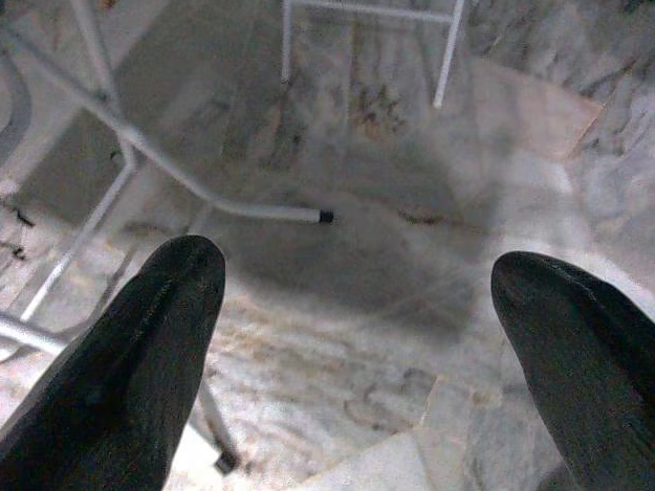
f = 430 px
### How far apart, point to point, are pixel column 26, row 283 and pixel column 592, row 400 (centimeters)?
106.2 centimeters

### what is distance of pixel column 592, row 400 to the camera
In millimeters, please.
67 millimeters

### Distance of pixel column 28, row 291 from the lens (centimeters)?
88.3 centimeters

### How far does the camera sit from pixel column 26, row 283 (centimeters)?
89.2 centimeters

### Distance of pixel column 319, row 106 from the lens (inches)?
40.1 inches

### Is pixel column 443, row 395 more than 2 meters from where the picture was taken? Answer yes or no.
no

